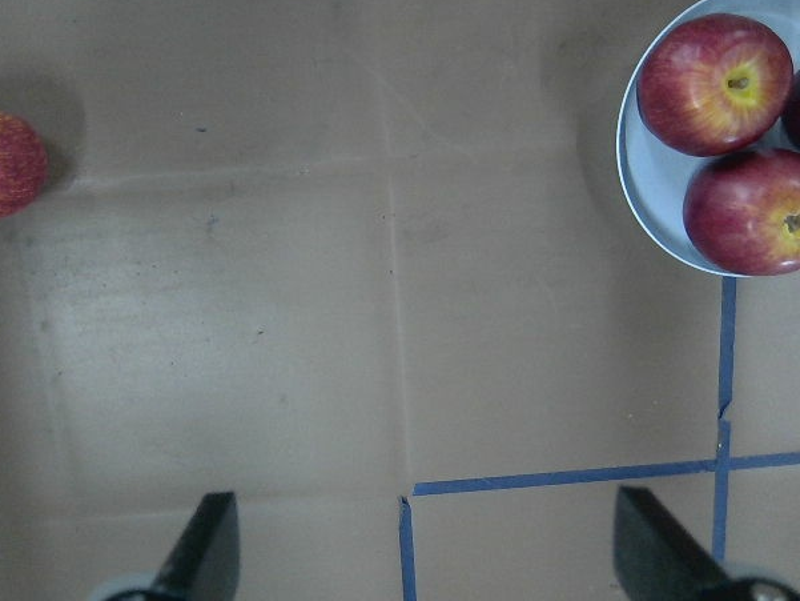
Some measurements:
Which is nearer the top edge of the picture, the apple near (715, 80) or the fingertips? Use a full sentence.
The apple near (715, 80) is nearer the top of the picture than the fingertips.
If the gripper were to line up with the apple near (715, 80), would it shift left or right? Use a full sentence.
In this image, the apple near (715, 80) sits on the gripper's right.
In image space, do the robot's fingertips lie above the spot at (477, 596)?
Yes.
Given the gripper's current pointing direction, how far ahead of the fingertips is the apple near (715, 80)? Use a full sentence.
The approach-axis offset between the TCP and the apple near (715, 80) is 19.0 centimeters.
